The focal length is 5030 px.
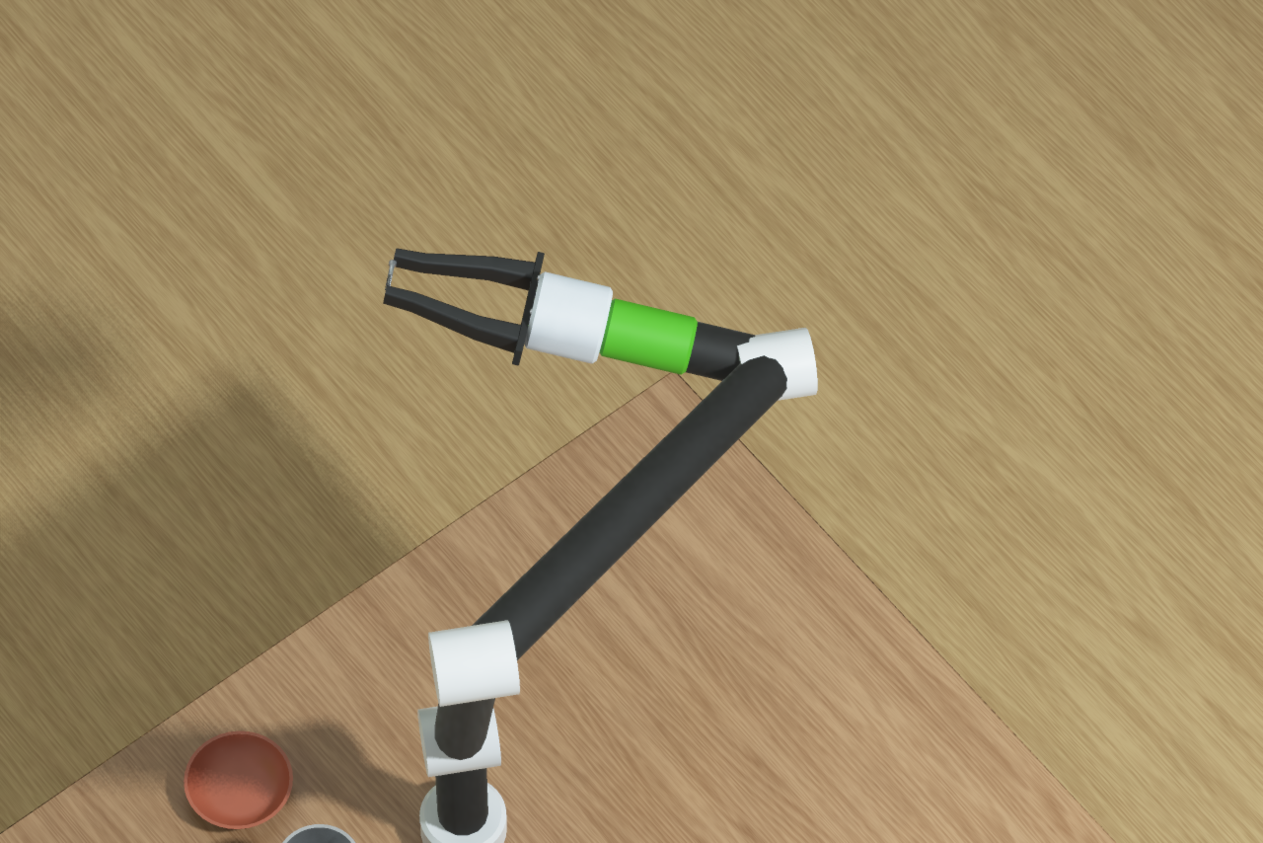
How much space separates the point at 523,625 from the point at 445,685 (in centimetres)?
8.5

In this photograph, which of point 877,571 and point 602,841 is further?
point 877,571

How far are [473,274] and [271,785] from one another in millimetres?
489

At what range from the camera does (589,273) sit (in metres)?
5.41

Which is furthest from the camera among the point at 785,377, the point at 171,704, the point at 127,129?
the point at 127,129

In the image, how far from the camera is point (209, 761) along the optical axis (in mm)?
4273

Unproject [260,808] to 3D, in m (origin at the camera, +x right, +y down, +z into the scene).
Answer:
(-0.314, 0.328, 4.256)

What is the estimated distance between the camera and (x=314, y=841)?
13.664 ft

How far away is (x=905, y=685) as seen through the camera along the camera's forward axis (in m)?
4.33

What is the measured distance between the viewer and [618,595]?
436.7 cm

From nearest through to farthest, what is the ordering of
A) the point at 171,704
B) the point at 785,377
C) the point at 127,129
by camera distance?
1. the point at 785,377
2. the point at 171,704
3. the point at 127,129

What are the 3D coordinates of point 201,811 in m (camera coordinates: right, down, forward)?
(-0.362, 0.329, 4.241)

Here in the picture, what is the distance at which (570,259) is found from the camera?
541.6 centimetres

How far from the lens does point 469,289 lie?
212.43 inches

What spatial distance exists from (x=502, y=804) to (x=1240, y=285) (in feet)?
4.85

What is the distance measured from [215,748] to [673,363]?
1.769ft

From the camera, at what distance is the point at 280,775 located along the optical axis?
13.995 feet

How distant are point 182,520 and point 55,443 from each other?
0.542ft

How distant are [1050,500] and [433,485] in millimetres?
647

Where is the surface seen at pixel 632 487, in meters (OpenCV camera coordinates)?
(0.001, 0.051, 3.915)

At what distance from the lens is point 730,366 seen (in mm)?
4087

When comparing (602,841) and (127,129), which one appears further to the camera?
(127,129)
